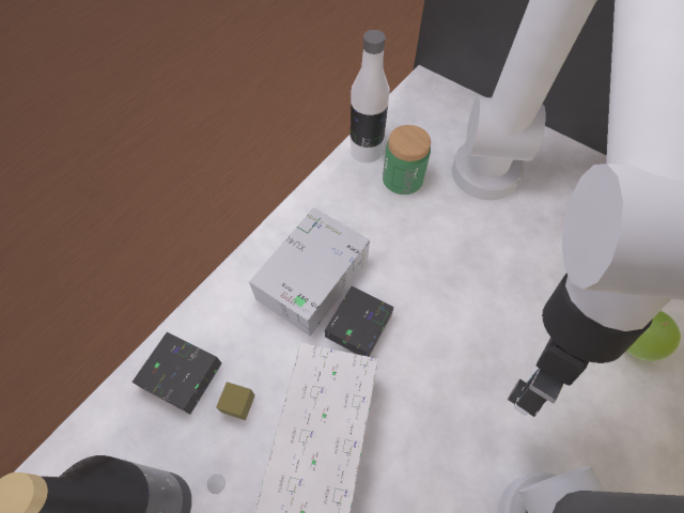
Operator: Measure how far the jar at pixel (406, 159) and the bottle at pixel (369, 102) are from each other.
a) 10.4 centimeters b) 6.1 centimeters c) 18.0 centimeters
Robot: a
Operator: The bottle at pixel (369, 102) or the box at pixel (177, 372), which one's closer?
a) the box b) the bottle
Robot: a
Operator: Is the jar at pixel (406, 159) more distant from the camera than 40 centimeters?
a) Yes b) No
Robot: a
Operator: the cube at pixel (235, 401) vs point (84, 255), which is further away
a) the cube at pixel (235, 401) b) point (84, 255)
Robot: b
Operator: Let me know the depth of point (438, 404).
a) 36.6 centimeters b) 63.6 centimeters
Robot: b
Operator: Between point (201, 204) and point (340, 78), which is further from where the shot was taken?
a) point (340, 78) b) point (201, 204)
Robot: a
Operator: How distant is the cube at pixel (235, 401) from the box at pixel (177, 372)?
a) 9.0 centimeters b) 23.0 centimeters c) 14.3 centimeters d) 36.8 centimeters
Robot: a
